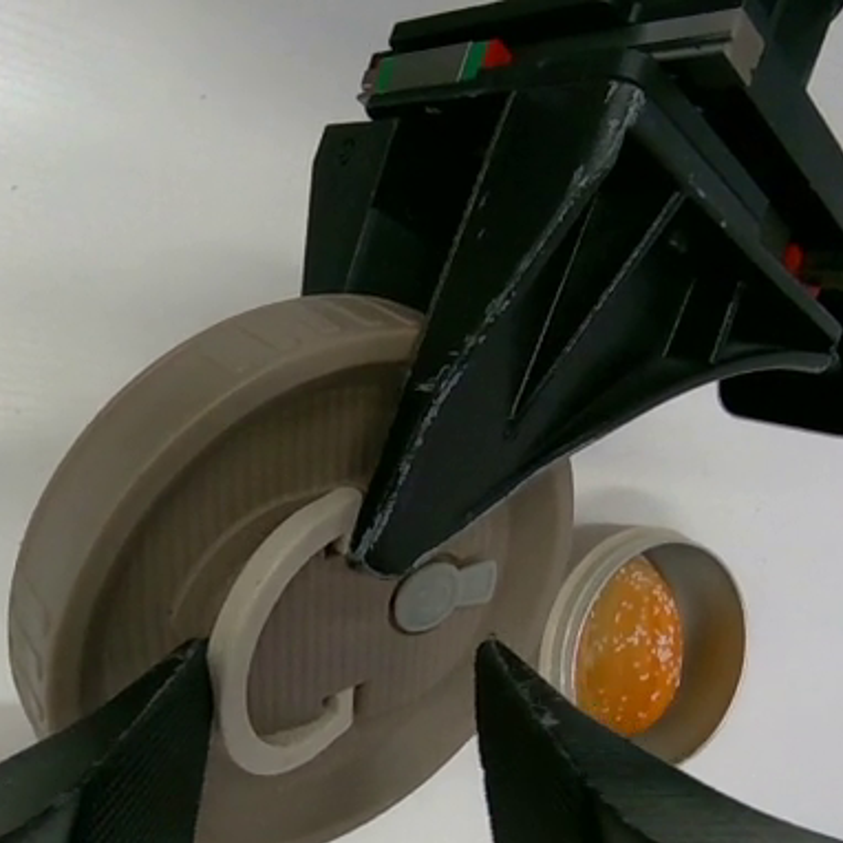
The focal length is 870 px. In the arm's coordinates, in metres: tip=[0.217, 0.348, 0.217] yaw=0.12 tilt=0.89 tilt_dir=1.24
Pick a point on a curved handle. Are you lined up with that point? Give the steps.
Curved handle: pixel (325, 524)
Going straight down, the gripper lands at: (317, 644)
Offset right in the image ≈ -0.003 m
Offset up in the image ≈ 0.023 m
Image right, in the arm's axes = (cos(yaw), sin(yaw)) = (cos(0.12), sin(0.12)) = (0.993, 0.120)
Image up, in the arm's axes = (-sin(yaw), cos(yaw)) = (-0.120, 0.993)
Move = offset right × image right + offset up × image up = -0.003 × (0.993, 0.120) + 0.023 × (-0.120, 0.993) = (-0.006, 0.022) m
New position = tip + move = (0.217, 0.348) + (-0.006, 0.022) = (0.211, 0.370) m
Length of the move = √((-0.006)² + 0.022²) = 0.023 m
Lined up (within 0.02 m)? 0.023 ≥ 0.02, so no
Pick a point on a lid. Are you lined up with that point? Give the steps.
Lid: pixel (197, 513)
Going straight down, the gripper lands at: (317, 644)
Offset right in the image ≈ -0.025 m
Offset up in the image ≈ 0.025 m
Image right, in the arm's axes = (cos(yaw), sin(yaw)) = (cos(0.12), sin(0.12)) = (0.993, 0.120)
Image up, in the arm's axes = (-sin(yaw), cos(yaw)) = (-0.120, 0.993)
Move = offset right × image right + offset up × image up = -0.025 × (0.993, 0.120) + 0.025 × (-0.120, 0.993) = (-0.028, 0.022) m
New position = tip + move = (0.217, 0.348) + (-0.028, 0.022) = (0.189, 0.370) m
Length of the move = √((-0.028)² + 0.022²) = 0.036 m
Lined up (within 0.02 m)? 0.036 ≥ 0.02, so no
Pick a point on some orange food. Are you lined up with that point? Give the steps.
Orange food: pixel (630, 641)
Going straight down, the gripper lands at: (317, 644)
Offset right in the image ≈ 0.224 m
Offset up in the image ≈ -0.049 m
Image right, in the arm's axes = (cos(yaw), sin(yaw)) = (cos(0.12), sin(0.12)) = (0.993, 0.120)
Image up, in the arm's axes = (-sin(yaw), cos(yaw)) = (-0.120, 0.993)
Move = offset right × image right + offset up × image up = 0.224 × (0.993, 0.120) + (-0.049) × (-0.120, 0.993) = (0.228, -0.022) m
New position = tip + move = (0.217, 0.348) + (0.228, -0.022) = (0.445, 0.326) m
Length of the move = √(0.228² + (-0.022)²) = 0.229 m
Lined up (within 0.02 m)? 0.229 ≥ 0.02, so no
